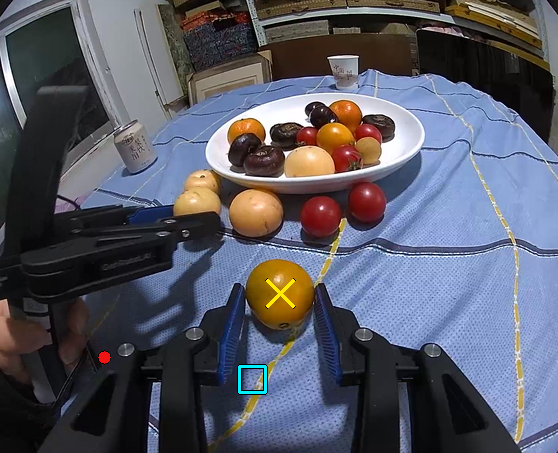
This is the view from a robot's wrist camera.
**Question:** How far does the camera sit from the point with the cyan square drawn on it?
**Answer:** 10.8 cm

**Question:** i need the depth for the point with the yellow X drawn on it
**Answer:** 11.0 cm

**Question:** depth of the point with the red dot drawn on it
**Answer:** 12.6 cm

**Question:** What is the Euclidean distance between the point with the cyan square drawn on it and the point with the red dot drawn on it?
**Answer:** 12.6 cm

